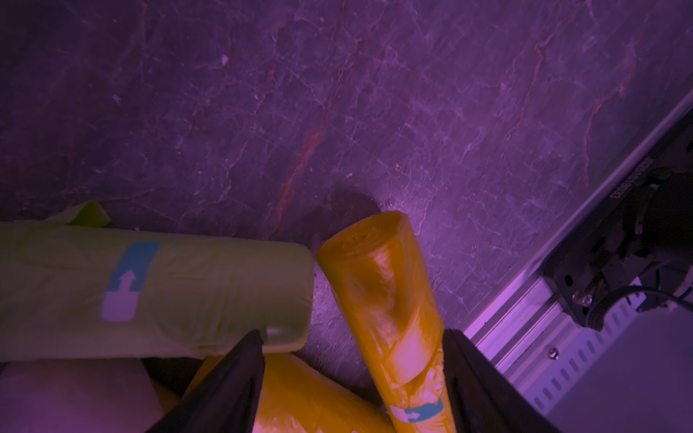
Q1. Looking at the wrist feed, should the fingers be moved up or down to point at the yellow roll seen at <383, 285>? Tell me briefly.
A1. Up, in the camera frame.

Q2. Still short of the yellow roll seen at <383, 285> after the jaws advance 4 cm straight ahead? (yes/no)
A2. No.

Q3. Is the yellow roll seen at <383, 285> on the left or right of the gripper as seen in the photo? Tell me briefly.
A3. Right, no doubt.

